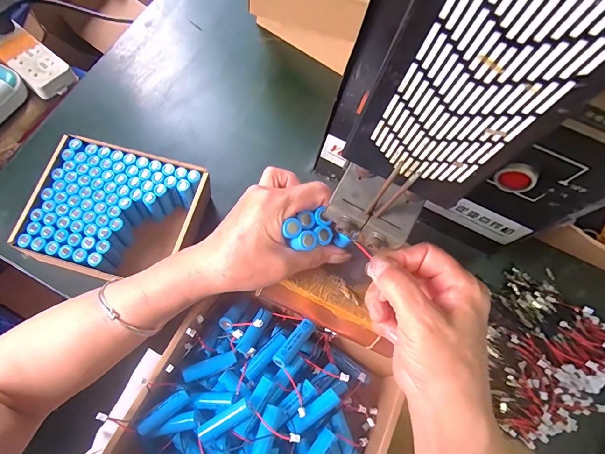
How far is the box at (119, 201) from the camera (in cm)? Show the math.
Edge pixels: (32, 192), (194, 238)
Physical span ≈ 18.3 cm
Apparent span = sqrt((194 - 32)^2 + (238 - 192)^2) = 168 px
Focal length ≈ 350 px
Distance = focal length * physical span / apparent span = 350 * 18.3 / 168 = 38.1 cm
